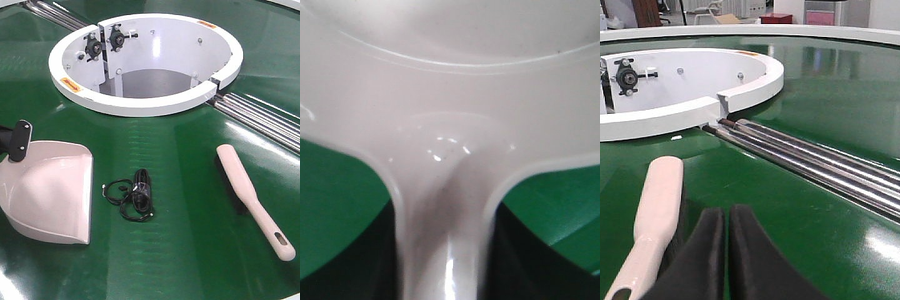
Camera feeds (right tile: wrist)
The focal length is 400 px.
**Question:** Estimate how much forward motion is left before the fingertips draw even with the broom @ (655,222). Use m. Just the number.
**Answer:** 0.184

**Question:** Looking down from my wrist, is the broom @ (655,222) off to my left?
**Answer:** yes

